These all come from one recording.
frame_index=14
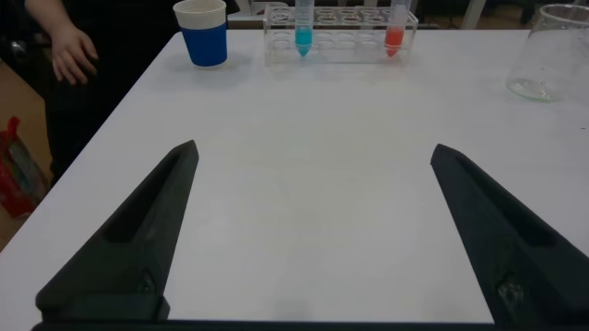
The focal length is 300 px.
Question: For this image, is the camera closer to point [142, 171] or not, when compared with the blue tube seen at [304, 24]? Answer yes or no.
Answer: yes

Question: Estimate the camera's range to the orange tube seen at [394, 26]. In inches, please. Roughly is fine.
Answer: about 18 inches

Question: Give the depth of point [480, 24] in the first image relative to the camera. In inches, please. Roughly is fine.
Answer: about 107 inches

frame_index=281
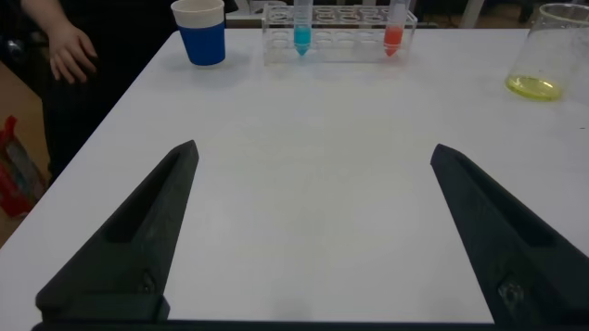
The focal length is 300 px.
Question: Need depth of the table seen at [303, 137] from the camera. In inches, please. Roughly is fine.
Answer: about 14 inches

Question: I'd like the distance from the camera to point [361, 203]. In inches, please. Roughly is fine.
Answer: about 11 inches

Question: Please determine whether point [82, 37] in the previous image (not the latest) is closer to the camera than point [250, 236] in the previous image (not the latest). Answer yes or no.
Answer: no

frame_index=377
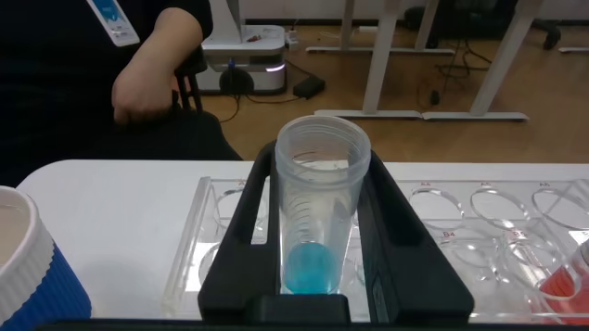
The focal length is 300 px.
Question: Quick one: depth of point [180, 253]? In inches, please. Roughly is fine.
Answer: about 5 inches

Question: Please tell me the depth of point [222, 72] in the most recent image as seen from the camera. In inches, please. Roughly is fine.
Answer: about 68 inches

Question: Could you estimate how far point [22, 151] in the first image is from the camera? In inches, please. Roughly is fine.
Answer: about 42 inches

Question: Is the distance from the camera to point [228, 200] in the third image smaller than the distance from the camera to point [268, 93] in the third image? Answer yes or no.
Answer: yes

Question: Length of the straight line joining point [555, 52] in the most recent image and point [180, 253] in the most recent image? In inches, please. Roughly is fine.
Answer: about 129 inches

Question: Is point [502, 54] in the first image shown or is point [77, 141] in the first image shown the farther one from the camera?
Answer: point [77, 141] in the first image shown

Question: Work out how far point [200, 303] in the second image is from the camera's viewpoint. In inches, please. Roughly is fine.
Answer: about 9 inches

